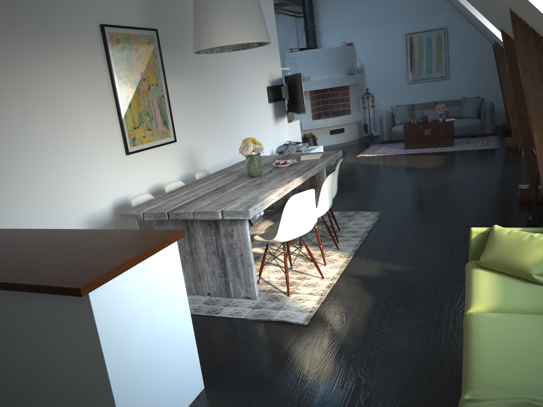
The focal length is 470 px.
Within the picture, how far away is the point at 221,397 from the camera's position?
2.53 meters

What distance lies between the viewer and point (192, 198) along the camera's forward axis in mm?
3811

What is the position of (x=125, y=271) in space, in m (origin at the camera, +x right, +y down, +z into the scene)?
(-0.64, 0.30, 2.05)

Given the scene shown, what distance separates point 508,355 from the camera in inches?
71.7

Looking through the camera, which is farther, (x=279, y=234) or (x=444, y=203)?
(x=444, y=203)

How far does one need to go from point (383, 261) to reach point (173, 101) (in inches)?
112

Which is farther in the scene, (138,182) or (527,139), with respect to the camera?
(527,139)

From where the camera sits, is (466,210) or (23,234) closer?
(23,234)

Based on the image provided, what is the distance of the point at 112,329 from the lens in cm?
200

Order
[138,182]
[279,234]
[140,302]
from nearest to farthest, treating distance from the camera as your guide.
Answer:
[140,302] < [279,234] < [138,182]

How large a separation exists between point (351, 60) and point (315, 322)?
385 inches

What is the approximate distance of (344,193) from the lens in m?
6.59

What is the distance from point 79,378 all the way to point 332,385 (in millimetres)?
1263

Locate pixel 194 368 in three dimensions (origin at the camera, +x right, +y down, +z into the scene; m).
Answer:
(-0.42, 0.89, 2.55)

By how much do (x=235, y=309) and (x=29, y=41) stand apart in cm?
255

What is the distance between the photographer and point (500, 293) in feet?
7.59

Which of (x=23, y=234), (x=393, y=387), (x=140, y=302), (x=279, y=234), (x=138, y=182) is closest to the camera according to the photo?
(x=140, y=302)

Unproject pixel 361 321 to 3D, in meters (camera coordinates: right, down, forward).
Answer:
(0.60, 0.78, 3.11)

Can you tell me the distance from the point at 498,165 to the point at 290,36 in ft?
23.4

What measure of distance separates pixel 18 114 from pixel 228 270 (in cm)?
194

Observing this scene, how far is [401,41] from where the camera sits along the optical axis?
11454 mm

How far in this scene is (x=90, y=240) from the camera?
97.2 inches

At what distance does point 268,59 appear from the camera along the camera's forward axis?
7.47 m
